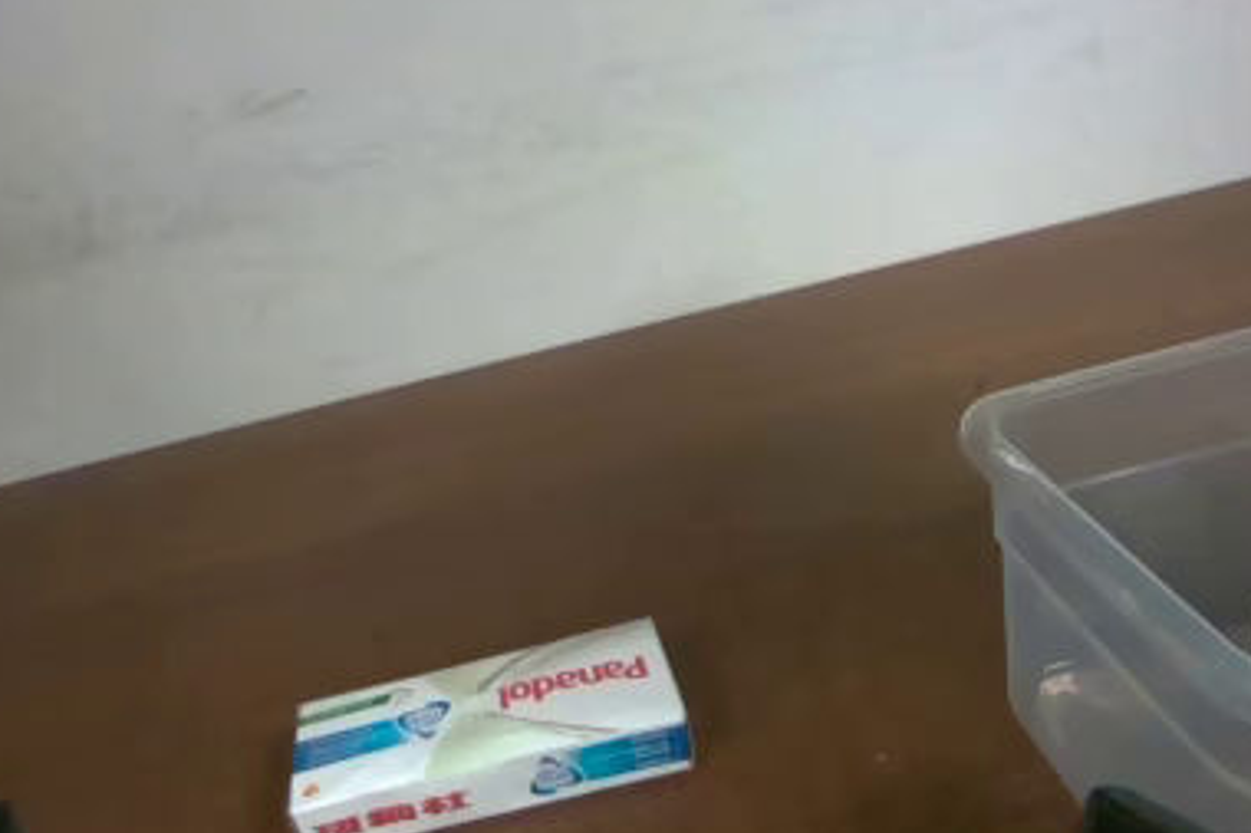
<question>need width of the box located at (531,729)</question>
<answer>Approximately 47 mm</answer>
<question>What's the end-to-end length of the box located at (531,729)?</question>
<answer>Approximately 122 mm</answer>
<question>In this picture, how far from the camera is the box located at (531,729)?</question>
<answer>Approximately 326 mm</answer>
